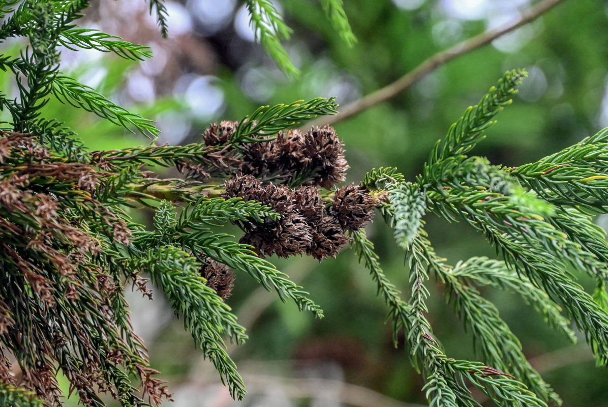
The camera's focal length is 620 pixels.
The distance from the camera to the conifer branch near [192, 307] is 11 inches.
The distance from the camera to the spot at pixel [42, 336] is 11 inches.
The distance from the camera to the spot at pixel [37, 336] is 11 inches.
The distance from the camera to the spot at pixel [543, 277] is 12 inches.
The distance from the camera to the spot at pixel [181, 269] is 10 inches.
